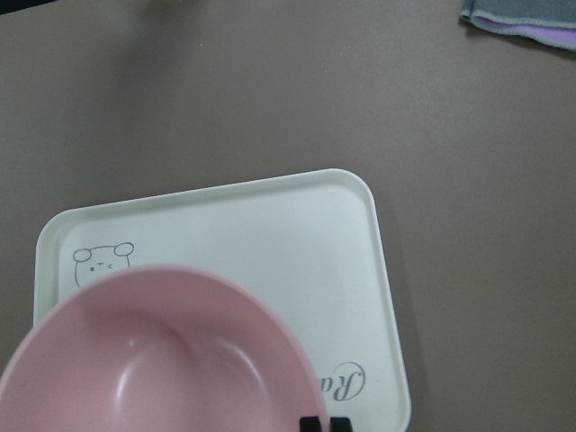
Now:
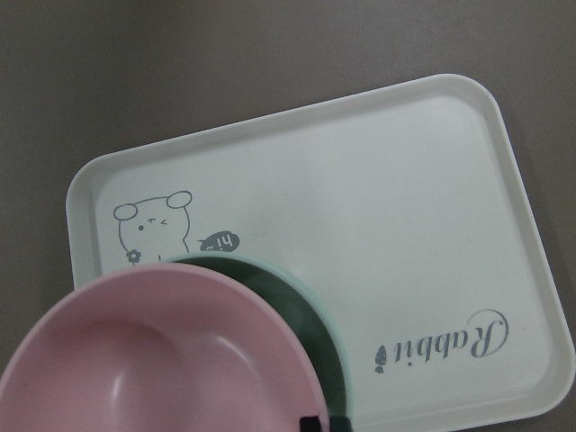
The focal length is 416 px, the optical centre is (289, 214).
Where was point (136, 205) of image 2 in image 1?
[90, 251]
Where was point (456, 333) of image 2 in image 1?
[324, 379]
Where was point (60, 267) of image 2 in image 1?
[27, 295]
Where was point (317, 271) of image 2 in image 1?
hidden
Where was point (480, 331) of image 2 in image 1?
[342, 379]
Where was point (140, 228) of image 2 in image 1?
[91, 269]
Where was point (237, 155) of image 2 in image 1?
[173, 217]
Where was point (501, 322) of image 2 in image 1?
[360, 374]
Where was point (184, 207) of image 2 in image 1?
[126, 255]
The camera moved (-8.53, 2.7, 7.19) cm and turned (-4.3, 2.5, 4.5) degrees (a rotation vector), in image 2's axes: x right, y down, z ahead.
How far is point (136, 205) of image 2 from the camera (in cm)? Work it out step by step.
In image 1: (90, 251)
Lens distortion: small
With the camera's turn undone = (90, 251) rotated by (4.3, -2.5, -4.5) degrees = (71, 237)
Shift in x = 71 - 136 = -65 px
Pixels from centre = 71 - 289 = -218 px
Depth = (focal length * move right - pixels from centre * move ahead) / shift = (416 * (-8.53) - (-218) * 7.19) / (-65) = (-3548.48 - (-1567.42)) / (-65) = -1981.06 / (-65) = 30.5 cm
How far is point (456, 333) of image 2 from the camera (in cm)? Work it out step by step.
In image 1: (324, 379)
Lens distortion: small
With the camera's turn undone = (324, 379) rotated by (4.3, -2.5, -4.5) degrees = (316, 341)
Shift in x = 316 - 456 = -140 px
Pixels from centre = 316 - 289 = 27 px
Depth = (focal length * move right - pixels from centre * move ahead) / shift = (416 * (-8.53) - 27 * 7.19) / (-140) = (-3548.48 - 194.13) / (-140) = -3742.61 / (-140) = 26.7 cm
